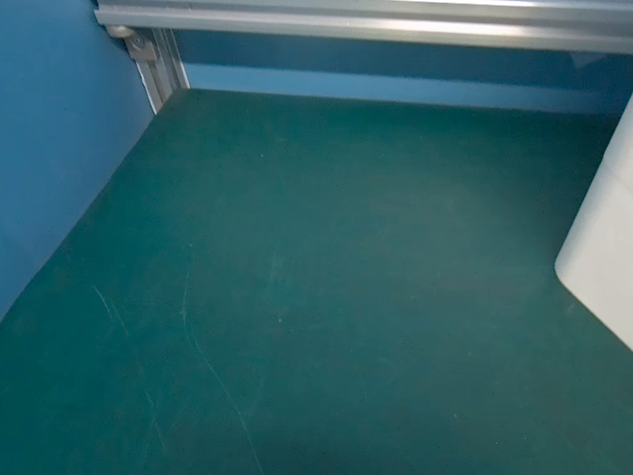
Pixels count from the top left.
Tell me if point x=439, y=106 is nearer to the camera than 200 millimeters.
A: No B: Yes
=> A
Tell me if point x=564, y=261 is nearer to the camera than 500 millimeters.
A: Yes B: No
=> A
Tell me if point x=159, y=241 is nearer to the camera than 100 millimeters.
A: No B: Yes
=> A
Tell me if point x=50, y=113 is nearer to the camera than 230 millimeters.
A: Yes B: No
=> B
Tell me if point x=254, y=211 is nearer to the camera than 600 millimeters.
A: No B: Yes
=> B
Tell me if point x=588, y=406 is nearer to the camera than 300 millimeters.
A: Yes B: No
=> A
